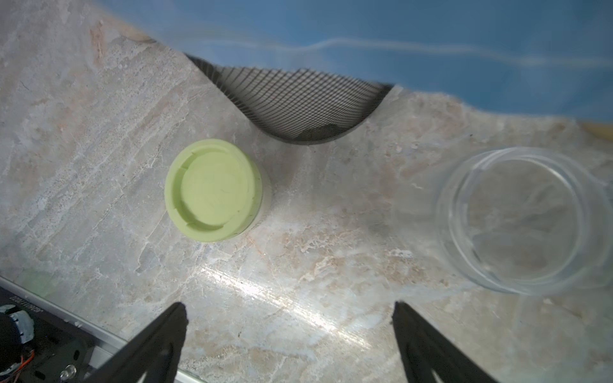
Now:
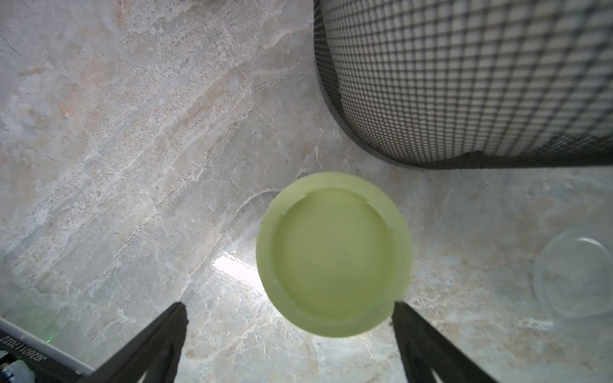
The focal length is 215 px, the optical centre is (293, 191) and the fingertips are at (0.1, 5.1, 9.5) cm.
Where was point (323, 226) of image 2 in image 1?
[208, 174]
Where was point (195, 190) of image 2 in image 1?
[150, 174]
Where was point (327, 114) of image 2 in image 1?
[239, 111]
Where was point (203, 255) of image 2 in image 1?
[156, 221]
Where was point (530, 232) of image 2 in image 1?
[390, 183]
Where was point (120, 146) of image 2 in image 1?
[98, 148]
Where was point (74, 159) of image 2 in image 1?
[66, 160]
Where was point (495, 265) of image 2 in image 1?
[367, 210]
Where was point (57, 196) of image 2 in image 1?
[54, 187]
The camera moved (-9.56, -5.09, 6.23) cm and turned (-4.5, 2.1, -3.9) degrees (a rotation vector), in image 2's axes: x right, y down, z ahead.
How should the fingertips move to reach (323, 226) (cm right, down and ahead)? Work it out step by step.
Match in image 1: (208, 174)
Lens distortion: small
Without the rotation = (208, 174) rotated by (4.5, -2.1, 3.9) degrees = (200, 150)
Disparity in x = 200 − 323 = -123 px
Pixels from centre = 200 − 293 = -93 px
Depth = (focal length × move right − pixels from centre × move ahead) / disparity = (215 × (-9.56) − (-93) × 6.23) / (-123) = (-2055.4 − (-579.39)) / (-123) = -1476.01 / (-123) = 12.0 cm
Right of the camera ≈ 1.7 cm
Down from the camera ≈ 1.8 cm
Offset = (right, down, depth) − fingertips = (1.7, 1.8, 12.0) − (0.1, 5.1, 9.5) = (1.6, -3.3, 2.5) cm
Between the fingers? no
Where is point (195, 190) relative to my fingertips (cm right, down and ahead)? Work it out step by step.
Match in image 1: (150, 174)
Lens distortion: small
Without the rotation = (150, 174) rotated by (4.5, -2.1, 3.9) degrees = (139, 146)
Disparity in x = 139 − 195 = -56 px
Pixels from centre = 139 − 293 = -154 px
Depth = (focal length × move right − pixels from centre × move ahead) / disparity = (215 × (-9.56) − (-154) × 6.23) / (-56) = (-2055.4 − (-959.42)) / (-56) = -1095.98 / (-56) = 19.6 cm
Right of the camera = (x − centre x) × depth / focal length = (195 − 293) × 19.6 / 215 = -8.9 cm
Down from the camera = (y − centre y) × depth / focal length = (190 − 191) × 19.6 / 215 = -0.1 cm
Offset = (right, down, depth) − fingertips = (-8.9, -0.1, 19.6) − (0.1, 5.1, 9.5) = (-9.0, -5.2, 10.1) cm
Between the fingers? no
